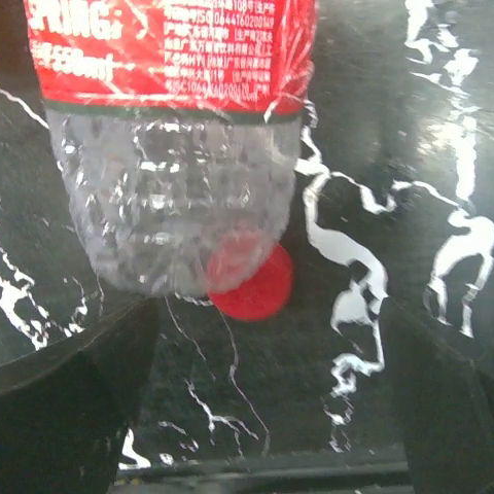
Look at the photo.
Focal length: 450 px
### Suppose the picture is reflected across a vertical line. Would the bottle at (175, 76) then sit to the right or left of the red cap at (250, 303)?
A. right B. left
A. right

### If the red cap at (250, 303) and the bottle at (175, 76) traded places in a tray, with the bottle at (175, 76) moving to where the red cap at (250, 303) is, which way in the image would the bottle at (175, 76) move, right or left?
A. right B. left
A. right

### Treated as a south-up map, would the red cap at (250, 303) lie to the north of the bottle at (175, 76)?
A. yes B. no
A. yes

